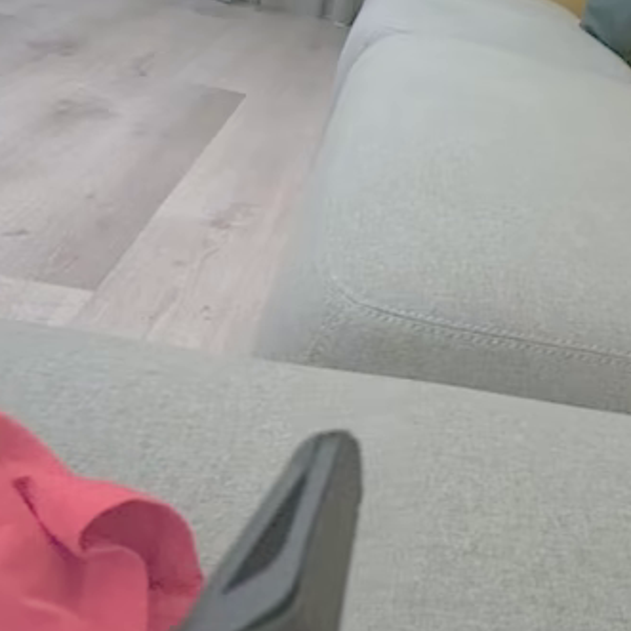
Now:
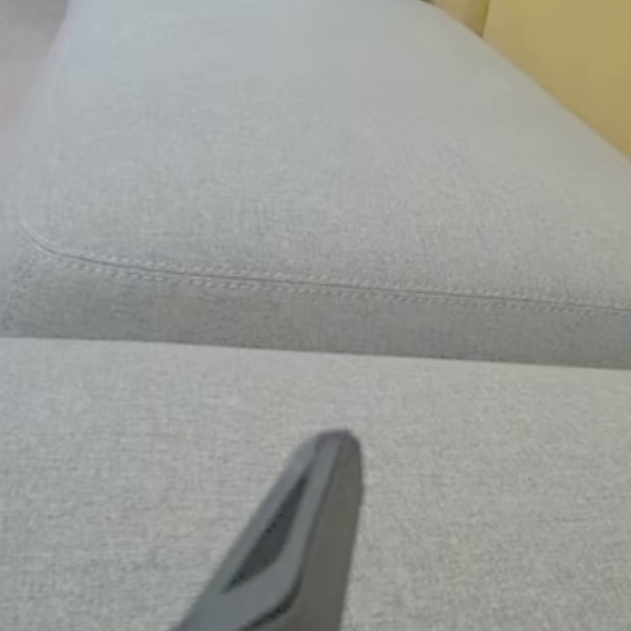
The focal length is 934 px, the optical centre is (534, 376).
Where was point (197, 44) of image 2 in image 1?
[462, 129]
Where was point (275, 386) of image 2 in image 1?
[548, 429]
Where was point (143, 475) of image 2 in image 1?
[461, 486]
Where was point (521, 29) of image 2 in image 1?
out of view
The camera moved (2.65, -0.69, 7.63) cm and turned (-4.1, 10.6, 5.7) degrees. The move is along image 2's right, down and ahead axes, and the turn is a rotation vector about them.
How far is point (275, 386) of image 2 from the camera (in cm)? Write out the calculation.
Same point in image 1: (548, 429)
Lens distortion: small
With the camera's turn undone = (548, 429) rotated by (4.1, -10.6, -5.7) degrees = (376, 369)
Disparity in x = 376 - 275 = 101 px
Pixels from centre = 376 - 534 = -158 px
Depth = (focal length * move right - pixels from centre * move ahead) / disparity = (934 * 2.65 - (-158) * 7.63) / 101 = (2475.1 - (-1205.54)) / 101 = 3680.64 / 101 = 36.4 cm
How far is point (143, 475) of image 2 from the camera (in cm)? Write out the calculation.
Same point in image 1: (461, 486)
Lens distortion: small
With the camera's turn undone = (461, 486) rotated by (4.1, -10.6, -5.7) degrees = (292, 437)
Disparity in x = 292 - 143 = 149 px
Pixels from centre = 292 - 534 = -242 px
Depth = (focal length * move right - pixels from centre * move ahead) / disparity = (934 * 2.65 - (-242) * 7.63) / 149 = (2475.1 - (-1846.46)) / 149 = 4321.56 / 149 = 29.0 cm
